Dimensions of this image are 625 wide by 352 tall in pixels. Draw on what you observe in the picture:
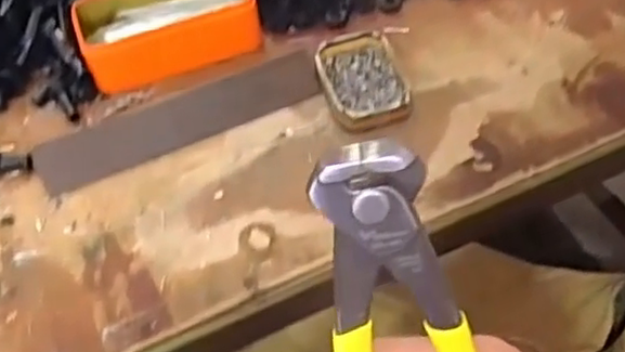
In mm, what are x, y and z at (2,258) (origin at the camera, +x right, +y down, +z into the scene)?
(-209, 56, 510)

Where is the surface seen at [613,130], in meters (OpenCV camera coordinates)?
(0.216, -0.033, 0.527)

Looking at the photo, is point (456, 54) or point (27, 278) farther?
point (456, 54)

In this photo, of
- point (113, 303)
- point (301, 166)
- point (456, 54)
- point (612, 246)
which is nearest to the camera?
point (113, 303)

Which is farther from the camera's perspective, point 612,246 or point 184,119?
point 612,246

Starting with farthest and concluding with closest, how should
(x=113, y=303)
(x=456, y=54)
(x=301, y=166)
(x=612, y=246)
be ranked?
(x=612, y=246) > (x=456, y=54) > (x=301, y=166) > (x=113, y=303)

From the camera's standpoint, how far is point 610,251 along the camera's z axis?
48.42 inches

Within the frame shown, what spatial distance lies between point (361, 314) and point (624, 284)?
90.0cm

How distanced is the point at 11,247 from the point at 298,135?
8.44 inches

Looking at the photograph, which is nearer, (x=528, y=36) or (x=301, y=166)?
(x=301, y=166)

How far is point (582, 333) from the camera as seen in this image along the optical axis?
963 mm

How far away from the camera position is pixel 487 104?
0.557 m

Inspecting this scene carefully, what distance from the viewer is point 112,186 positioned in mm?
547

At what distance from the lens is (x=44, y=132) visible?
23.22 inches

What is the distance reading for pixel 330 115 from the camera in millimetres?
560

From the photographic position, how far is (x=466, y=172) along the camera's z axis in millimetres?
516

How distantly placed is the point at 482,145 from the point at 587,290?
1.902 ft

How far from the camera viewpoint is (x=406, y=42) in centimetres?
61.0

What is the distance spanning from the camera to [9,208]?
0.540 m

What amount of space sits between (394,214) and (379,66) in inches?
15.37

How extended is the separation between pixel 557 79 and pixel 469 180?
12.2 cm

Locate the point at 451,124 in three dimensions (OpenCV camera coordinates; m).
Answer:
(0.102, -0.038, 0.547)

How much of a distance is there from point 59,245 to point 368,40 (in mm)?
278
